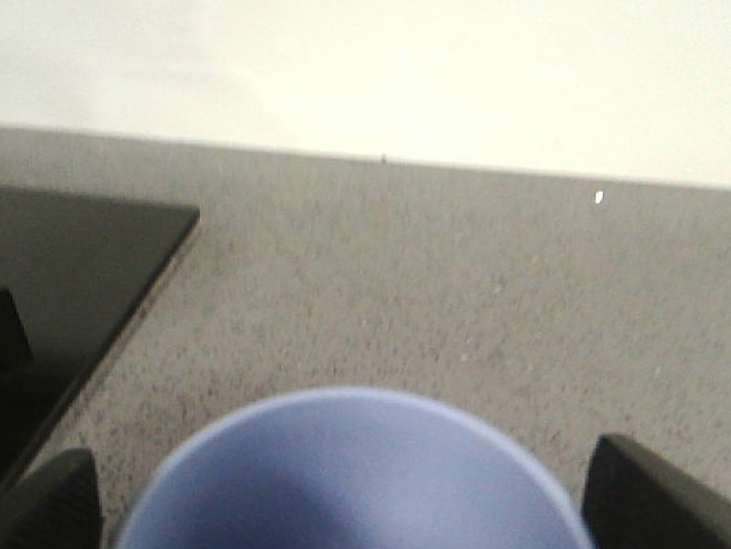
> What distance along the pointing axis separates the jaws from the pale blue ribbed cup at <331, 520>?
2.9 centimetres
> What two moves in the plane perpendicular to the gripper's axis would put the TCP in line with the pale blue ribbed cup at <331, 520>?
left 0.4 centimetres and down 2.9 centimetres
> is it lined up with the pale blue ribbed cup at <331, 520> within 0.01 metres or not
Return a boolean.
false
